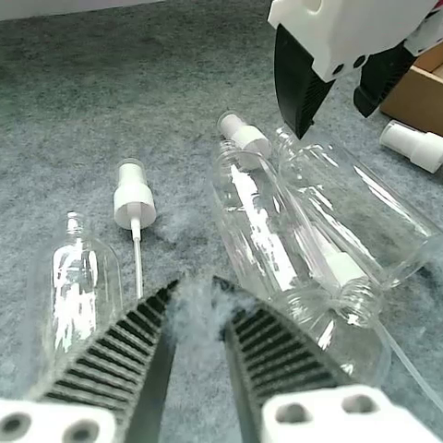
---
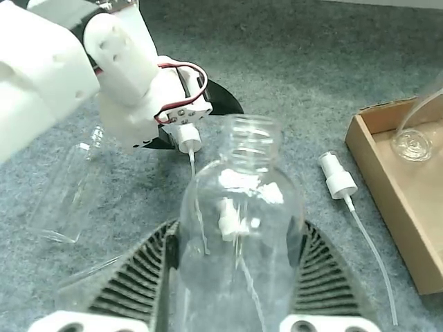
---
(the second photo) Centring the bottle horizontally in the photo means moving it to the right.
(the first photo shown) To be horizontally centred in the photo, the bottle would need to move left.
